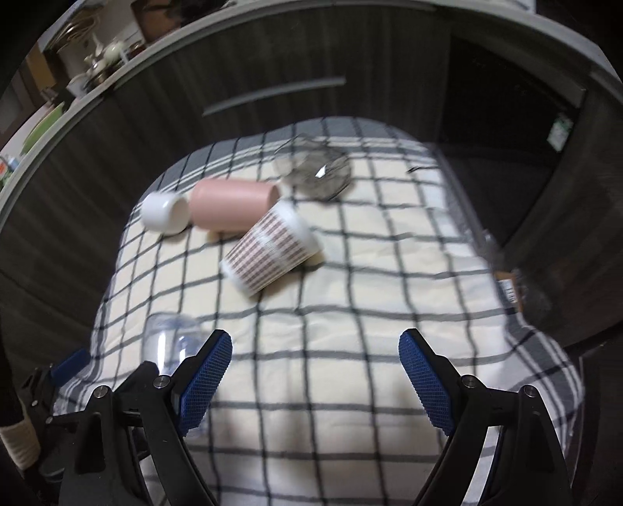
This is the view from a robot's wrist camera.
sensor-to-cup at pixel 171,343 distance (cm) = 24.7
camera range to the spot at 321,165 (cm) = 27.6
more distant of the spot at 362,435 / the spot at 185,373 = spot at 362,435
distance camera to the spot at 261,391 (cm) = 21.0
